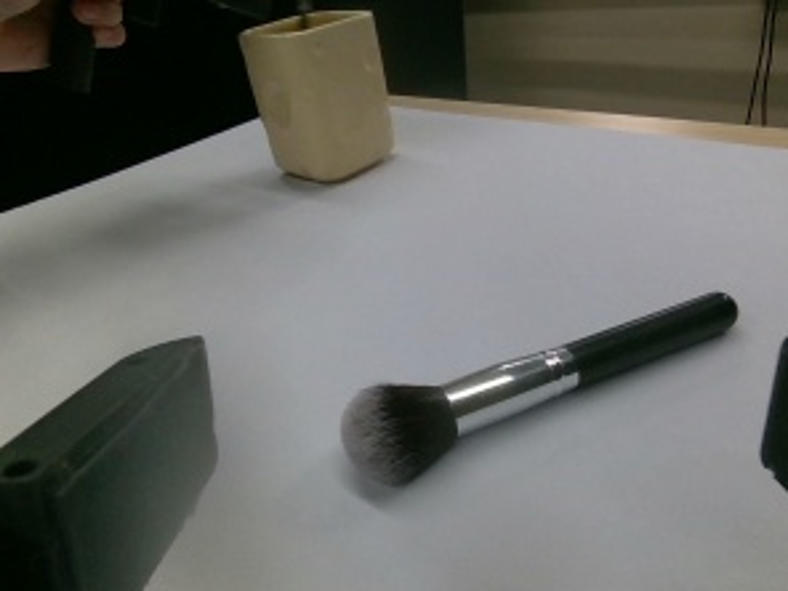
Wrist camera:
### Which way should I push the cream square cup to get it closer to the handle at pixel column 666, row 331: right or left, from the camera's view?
Right.

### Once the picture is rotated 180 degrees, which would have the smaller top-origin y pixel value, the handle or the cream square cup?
The handle.

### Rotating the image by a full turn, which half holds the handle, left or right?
Right.

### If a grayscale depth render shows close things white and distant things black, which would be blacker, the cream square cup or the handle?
The cream square cup.

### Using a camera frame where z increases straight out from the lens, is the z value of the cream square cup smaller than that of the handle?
No.

